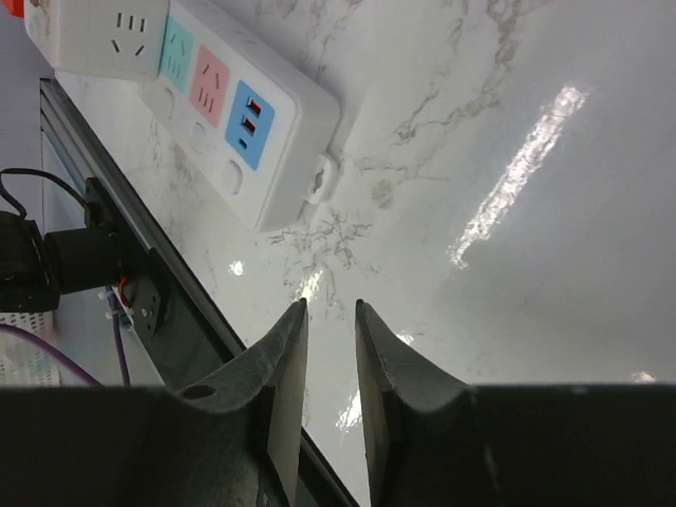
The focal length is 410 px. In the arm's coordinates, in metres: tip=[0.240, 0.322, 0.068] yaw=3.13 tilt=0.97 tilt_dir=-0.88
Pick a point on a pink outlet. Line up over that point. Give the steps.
Pink outlet: pixel (212, 73)
Spot straight below the gripper: (417, 282)
Error right in the picture ≈ -0.111 m
Error up in the picture ≈ 0.104 m
Picture right, in the arm's axes = (cos(yaw), sin(yaw)) = (cos(3.13), sin(3.13)) = (-1.000, 0.012)
Picture up, in the arm's axes = (-sin(yaw), cos(yaw)) = (-0.012, -1.000)
Move = error right × picture right + error up × picture up = -0.111 × (-1.000, 0.012) + 0.104 × (-0.012, -1.000) = (0.110, -0.105) m
Target = tip + move = (0.240, 0.322) + (0.110, -0.105) = (0.350, 0.217) m
Distance to move = √(0.110² + (-0.105)²) = 0.152 m
Lined up already (within 0.02 m)? 0.152 ≥ 0.02, so no
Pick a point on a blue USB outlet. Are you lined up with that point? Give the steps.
Blue USB outlet: pixel (251, 116)
Spot straight below the gripper: (417, 282)
Error right in the picture ≈ -0.077 m
Error up in the picture ≈ 0.077 m
Picture right, in the arm's axes = (cos(yaw), sin(yaw)) = (cos(3.13), sin(3.13)) = (-1.000, 0.012)
Picture up, in the arm's axes = (-sin(yaw), cos(yaw)) = (-0.012, -1.000)
Move = error right × picture right + error up × picture up = -0.077 × (-1.000, 0.012) + 0.077 × (-0.012, -1.000) = (0.076, -0.078) m
Target = tip + move = (0.240, 0.322) + (0.076, -0.078) = (0.316, 0.244) m
Distance to move = √(0.076² + (-0.078)²) = 0.109 m
Lined up (within 0.02 m)? 0.109 ≥ 0.02, so no
